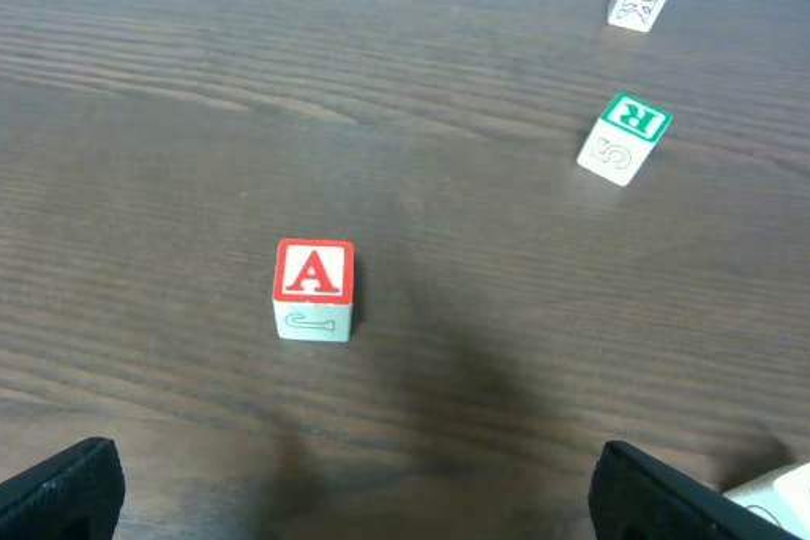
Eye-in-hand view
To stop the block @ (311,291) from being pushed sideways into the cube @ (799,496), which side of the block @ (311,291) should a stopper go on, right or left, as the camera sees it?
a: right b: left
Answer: a
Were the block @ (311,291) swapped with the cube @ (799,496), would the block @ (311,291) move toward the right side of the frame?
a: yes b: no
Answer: a
